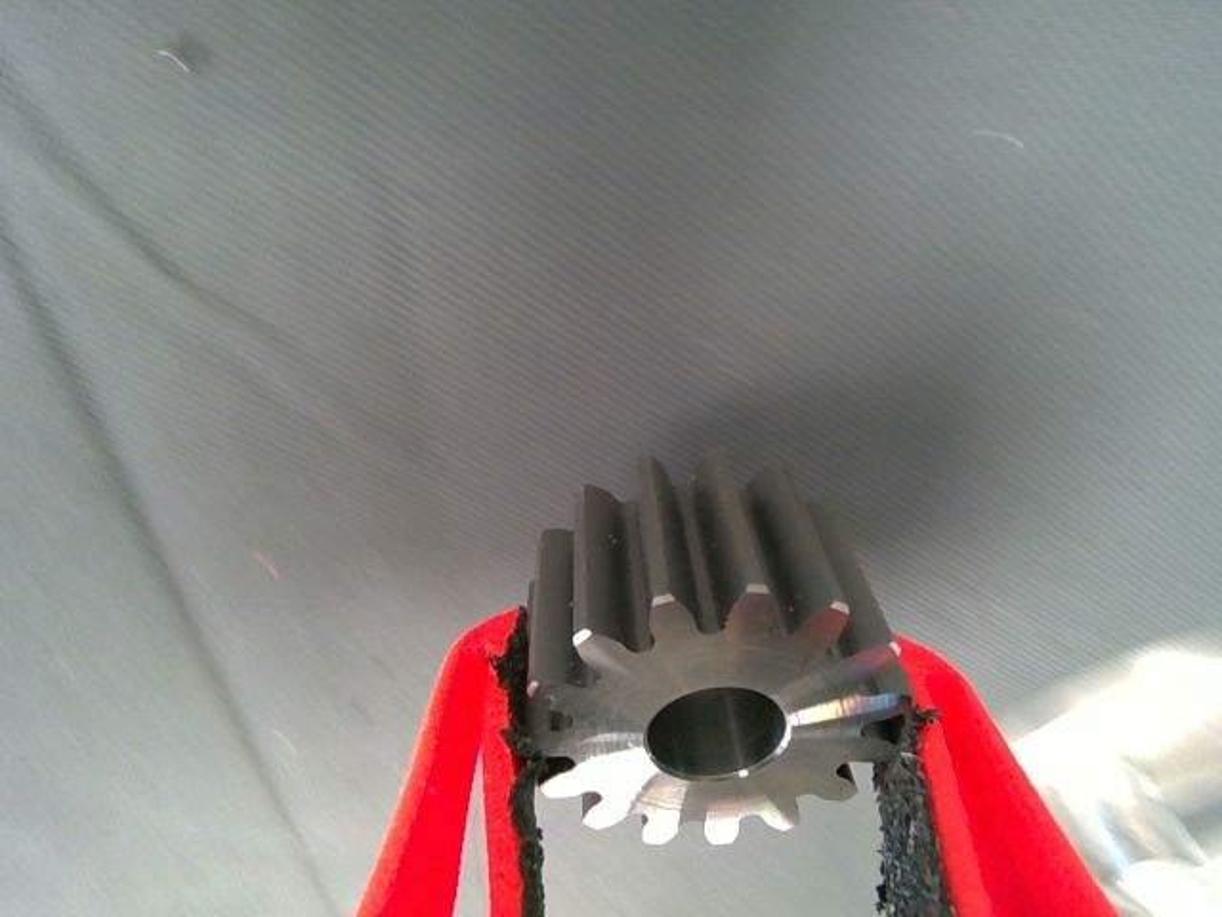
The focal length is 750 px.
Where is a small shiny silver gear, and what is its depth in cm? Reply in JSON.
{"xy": [715, 673], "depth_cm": 7.2}
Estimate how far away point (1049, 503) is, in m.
0.12
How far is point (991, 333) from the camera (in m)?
0.10
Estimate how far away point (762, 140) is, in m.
0.08
